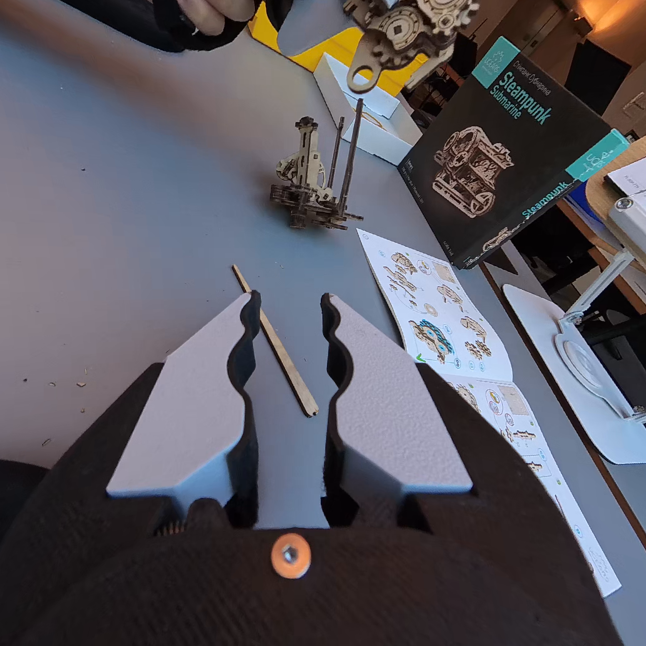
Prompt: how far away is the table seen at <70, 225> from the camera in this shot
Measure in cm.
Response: 16.2 centimetres

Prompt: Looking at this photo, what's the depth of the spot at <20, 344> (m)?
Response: 0.123 metres

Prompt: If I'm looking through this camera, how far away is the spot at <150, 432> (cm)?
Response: 7.1 centimetres

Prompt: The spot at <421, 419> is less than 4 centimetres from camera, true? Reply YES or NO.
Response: NO

